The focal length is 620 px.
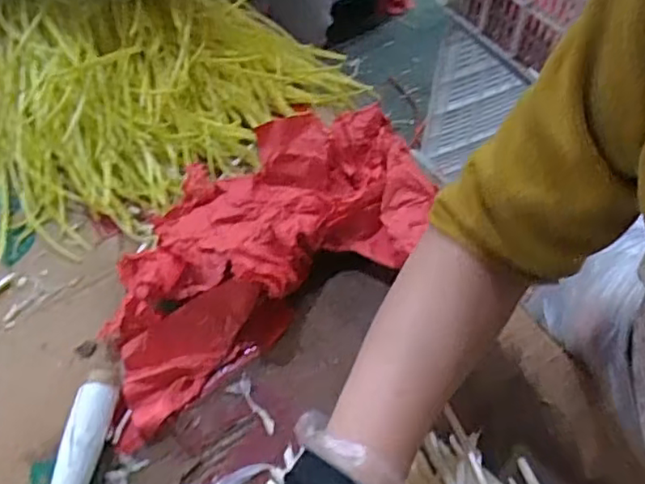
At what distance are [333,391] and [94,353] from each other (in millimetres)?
186

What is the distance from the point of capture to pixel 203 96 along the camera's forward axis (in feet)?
1.991

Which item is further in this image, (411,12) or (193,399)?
(411,12)

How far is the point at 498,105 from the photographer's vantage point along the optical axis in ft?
4.593

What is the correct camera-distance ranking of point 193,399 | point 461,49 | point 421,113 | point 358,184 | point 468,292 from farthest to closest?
1. point 421,113
2. point 461,49
3. point 358,184
4. point 193,399
5. point 468,292

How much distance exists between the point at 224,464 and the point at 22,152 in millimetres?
349

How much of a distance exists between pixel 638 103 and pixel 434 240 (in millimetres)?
144

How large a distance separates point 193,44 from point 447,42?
649 millimetres

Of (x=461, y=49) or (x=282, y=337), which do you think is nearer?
(x=282, y=337)

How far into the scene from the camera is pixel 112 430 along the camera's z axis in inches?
16.85

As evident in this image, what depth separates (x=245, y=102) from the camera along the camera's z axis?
24.08 inches

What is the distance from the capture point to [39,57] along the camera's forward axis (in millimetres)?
579

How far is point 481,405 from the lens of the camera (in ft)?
1.427

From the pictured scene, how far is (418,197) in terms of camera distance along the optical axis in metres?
0.496

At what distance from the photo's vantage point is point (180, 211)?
51.5 cm

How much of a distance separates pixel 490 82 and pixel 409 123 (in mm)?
505

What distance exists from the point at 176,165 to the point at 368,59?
1567 millimetres

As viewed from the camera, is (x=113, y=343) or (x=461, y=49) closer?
(x=113, y=343)

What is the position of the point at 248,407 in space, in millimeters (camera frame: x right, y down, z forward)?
(-53, 118, 443)

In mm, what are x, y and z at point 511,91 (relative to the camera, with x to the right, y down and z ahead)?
(423, -339, 1390)

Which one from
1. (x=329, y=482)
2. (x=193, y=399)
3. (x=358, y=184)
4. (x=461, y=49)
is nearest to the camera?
(x=329, y=482)

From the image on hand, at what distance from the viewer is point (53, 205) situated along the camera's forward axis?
0.554m

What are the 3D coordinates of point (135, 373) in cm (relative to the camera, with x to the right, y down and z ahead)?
(-13.4, 9.4, 44.3)
